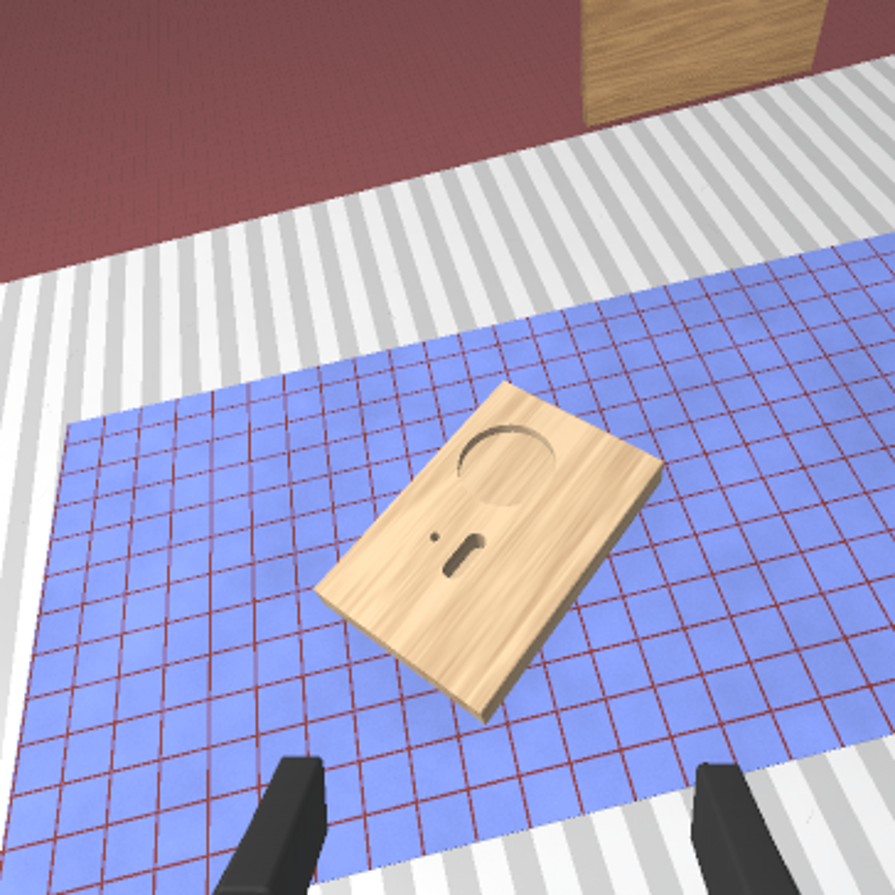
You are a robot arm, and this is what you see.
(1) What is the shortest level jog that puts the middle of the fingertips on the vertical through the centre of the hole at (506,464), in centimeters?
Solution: 14
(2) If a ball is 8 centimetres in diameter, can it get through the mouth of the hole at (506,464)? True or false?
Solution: False.
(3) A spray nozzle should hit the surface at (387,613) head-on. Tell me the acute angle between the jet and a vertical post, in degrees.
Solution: 0
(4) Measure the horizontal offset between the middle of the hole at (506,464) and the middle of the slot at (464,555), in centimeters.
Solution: 4
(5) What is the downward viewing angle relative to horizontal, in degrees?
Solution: 53
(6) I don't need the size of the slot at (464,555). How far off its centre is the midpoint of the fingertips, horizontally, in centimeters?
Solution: 10
